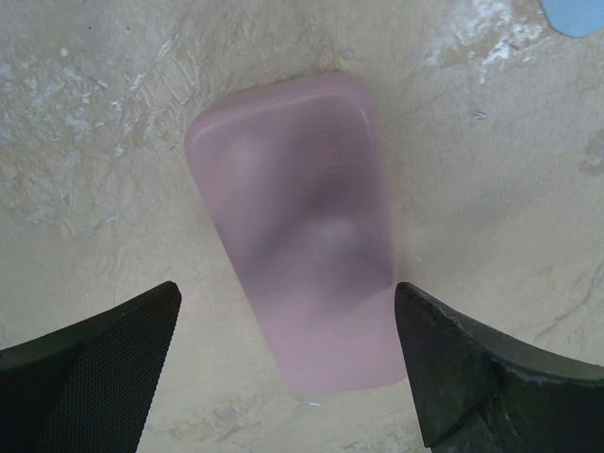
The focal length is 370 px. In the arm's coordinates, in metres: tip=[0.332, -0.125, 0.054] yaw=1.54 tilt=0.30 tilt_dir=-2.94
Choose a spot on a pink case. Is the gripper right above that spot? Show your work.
Pink case: pixel (284, 156)
Where the gripper would land: (289, 275)
Gap right in the picture ≈ -0.001 m
Gap up in the picture ≈ 0.054 m
Picture right, in the arm's axes = (cos(yaw), sin(yaw)) = (cos(1.54), sin(1.54)) = (0.031, 1.000)
Picture up, in the arm's axes = (-sin(yaw), cos(yaw)) = (-1.000, 0.031)
Move = gap right · picture right + gap up · picture up = -0.001 · (0.031, 1.000) + 0.054 · (-1.000, 0.031) = (-0.054, 0.001) m
Target = tip + move = (0.332, -0.125) + (-0.054, 0.001) = (0.278, -0.124) m
Length of the move = √((-0.054)² + 0.001²) = 0.054 m
Lined up (within 0.02 m)? 0.054 ≥ 0.02, so no
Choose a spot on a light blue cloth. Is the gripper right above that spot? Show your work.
Light blue cloth: pixel (576, 18)
Where the gripper would land: (289, 275)
Gap right in the picture ≈ 0.098 m
Gap up in the picture ≈ 0.096 m
Picture right, in the arm's axes = (cos(yaw), sin(yaw)) = (cos(1.54), sin(1.54)) = (0.031, 1.000)
Picture up, in the arm's axes = (-sin(yaw), cos(yaw)) = (-1.000, 0.031)
Move = gap right · picture right + gap up · picture up = 0.098 · (0.031, 1.000) + 0.096 · (-1.000, 0.031) = (-0.093, 0.101) m
Target = tip + move = (0.332, -0.125) + (-0.093, 0.101) = (0.239, -0.024) m
Length of the move = √((-0.093)² + 0.101²) = 0.137 m
Lined up (within 0.02 m)? 0.137 ≥ 0.02, so no
